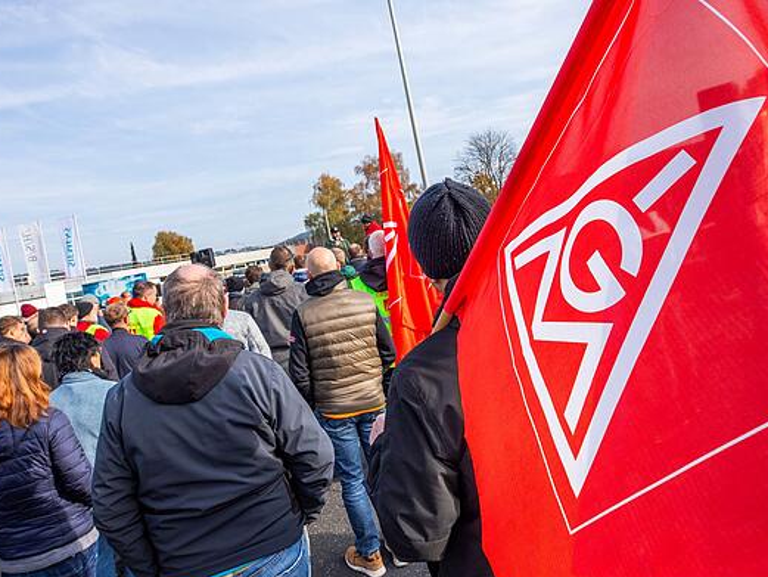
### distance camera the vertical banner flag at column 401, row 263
about 12.4 feet

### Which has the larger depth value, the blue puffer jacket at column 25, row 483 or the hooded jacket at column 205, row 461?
the blue puffer jacket

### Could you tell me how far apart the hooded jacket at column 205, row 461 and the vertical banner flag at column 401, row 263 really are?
about 6.5 feet

